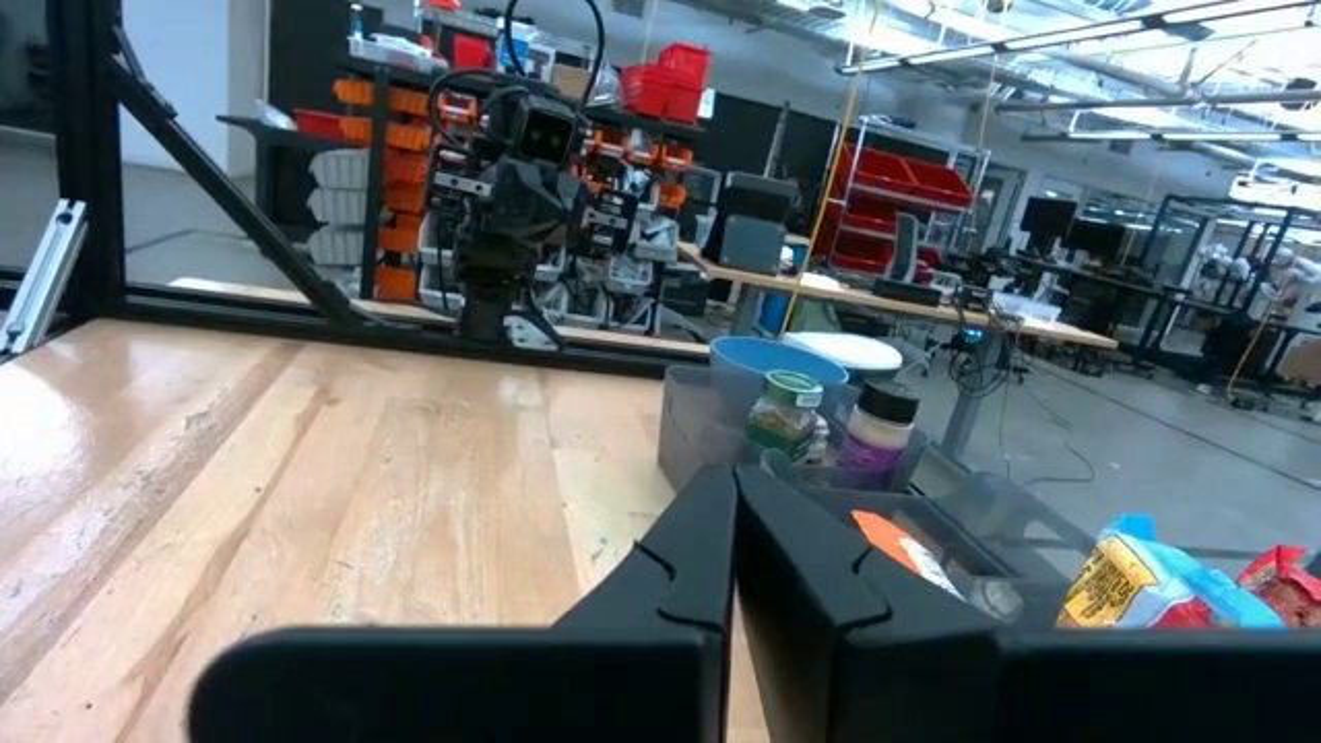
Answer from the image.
How wide does the hand have to open to take the jar seen at [882, 415]? Round it.
=> About 5 cm
How far does the jar seen at [882, 415] extend at its longest? Round it.
=> About 7 cm
